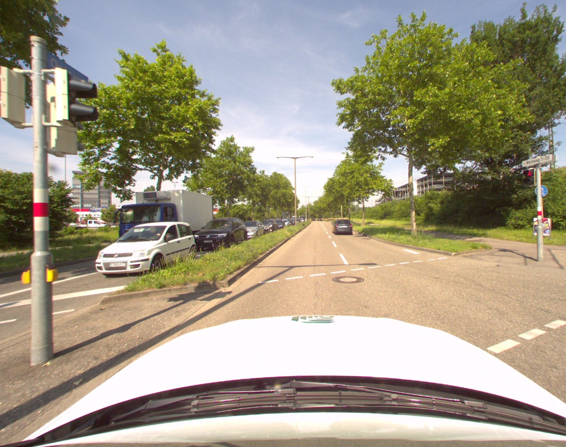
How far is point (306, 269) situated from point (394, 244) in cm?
851

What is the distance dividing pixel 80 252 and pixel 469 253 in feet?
57.0

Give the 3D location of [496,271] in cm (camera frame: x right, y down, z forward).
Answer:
(585, 129, 665)

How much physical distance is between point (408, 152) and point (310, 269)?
11.4 m

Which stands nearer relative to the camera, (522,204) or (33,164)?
(33,164)

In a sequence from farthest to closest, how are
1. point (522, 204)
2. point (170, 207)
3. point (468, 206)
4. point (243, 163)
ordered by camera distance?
point (243, 163) > point (468, 206) > point (522, 204) > point (170, 207)

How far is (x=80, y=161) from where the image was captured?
20.3 metres

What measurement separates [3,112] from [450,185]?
2531 centimetres

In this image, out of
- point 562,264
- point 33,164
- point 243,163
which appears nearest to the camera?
point 33,164

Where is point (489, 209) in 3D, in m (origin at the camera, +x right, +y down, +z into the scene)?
(21.48, -1.40, 25.16)

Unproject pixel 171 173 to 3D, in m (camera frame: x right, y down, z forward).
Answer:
(-8.41, -3.82, 21.05)

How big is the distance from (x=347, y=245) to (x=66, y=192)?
20.0 meters

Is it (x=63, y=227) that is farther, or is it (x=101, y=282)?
(x=63, y=227)

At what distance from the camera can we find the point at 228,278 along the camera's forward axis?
6.25m

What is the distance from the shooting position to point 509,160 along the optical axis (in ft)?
70.5

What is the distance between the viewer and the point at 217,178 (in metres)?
35.6

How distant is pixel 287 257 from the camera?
9844 millimetres

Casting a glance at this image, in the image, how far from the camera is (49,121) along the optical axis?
3177 mm

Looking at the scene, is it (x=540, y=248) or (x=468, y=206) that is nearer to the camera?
(x=540, y=248)

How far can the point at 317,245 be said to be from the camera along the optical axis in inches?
542

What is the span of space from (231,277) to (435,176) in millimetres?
26689

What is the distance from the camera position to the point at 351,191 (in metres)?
37.7

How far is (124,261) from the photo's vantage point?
7.57m
